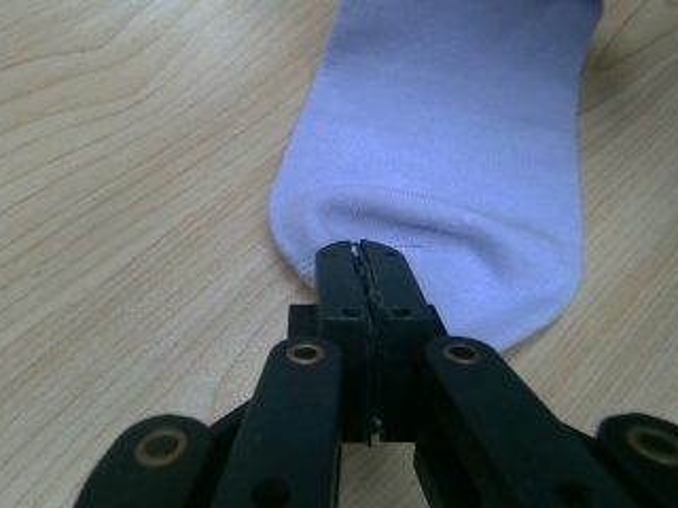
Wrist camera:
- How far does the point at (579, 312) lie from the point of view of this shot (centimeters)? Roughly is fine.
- About 12 cm.
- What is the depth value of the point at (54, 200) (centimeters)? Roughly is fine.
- About 12 cm.
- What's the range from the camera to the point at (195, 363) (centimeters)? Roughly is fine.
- About 11 cm.
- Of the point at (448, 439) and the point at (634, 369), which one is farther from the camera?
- The point at (634, 369).
